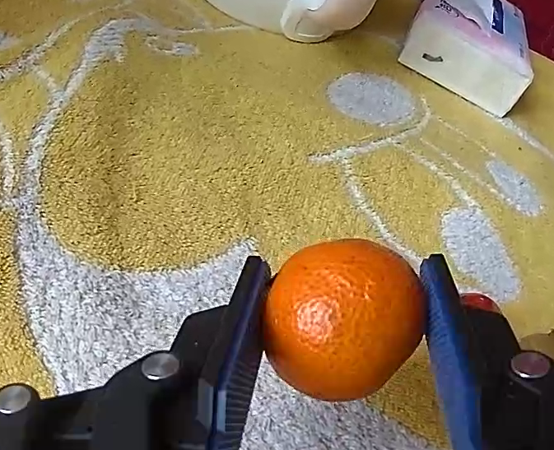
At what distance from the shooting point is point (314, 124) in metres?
0.26

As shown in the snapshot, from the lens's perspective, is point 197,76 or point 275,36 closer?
point 197,76

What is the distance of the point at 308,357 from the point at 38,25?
231mm

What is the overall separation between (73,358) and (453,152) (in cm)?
22.4

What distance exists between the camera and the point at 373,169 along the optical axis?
0.25 m

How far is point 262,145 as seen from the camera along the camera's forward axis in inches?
9.37

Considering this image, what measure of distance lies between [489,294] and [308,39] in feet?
0.65

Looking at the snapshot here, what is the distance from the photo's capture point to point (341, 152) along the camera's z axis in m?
0.25

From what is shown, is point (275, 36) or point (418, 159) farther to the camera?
point (275, 36)

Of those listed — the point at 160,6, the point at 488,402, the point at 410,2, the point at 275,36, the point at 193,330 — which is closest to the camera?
the point at 488,402

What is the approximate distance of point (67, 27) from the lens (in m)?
0.24

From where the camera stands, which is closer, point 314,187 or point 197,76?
point 314,187

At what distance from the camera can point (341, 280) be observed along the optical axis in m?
0.11

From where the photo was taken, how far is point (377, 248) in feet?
0.38

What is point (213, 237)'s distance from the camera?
0.651 ft

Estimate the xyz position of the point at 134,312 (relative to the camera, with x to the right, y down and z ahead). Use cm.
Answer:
(-4.9, 3.1, 16.8)

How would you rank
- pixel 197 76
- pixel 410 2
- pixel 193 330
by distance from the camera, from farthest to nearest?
pixel 410 2, pixel 197 76, pixel 193 330

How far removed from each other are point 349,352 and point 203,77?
190mm

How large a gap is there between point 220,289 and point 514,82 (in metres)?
0.26

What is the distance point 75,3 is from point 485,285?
0.887 feet

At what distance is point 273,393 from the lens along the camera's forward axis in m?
0.16

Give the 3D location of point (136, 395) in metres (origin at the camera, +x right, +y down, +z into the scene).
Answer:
(-0.023, 0.028, 0.078)

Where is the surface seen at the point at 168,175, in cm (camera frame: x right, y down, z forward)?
(-4.6, -2.0, 20.9)
